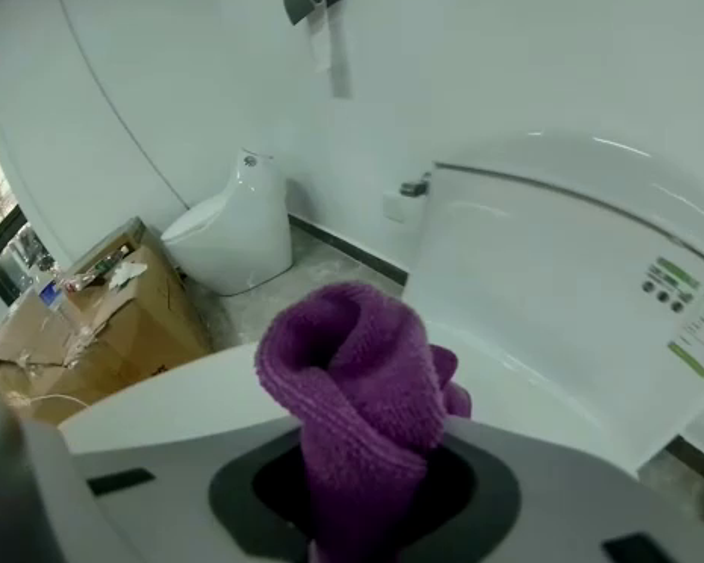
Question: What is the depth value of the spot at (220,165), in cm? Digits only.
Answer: 134.1

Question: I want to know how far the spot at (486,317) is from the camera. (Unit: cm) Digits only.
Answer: 24.1

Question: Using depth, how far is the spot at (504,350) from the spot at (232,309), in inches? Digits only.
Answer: 46.0

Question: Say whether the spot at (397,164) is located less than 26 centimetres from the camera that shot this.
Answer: Nope

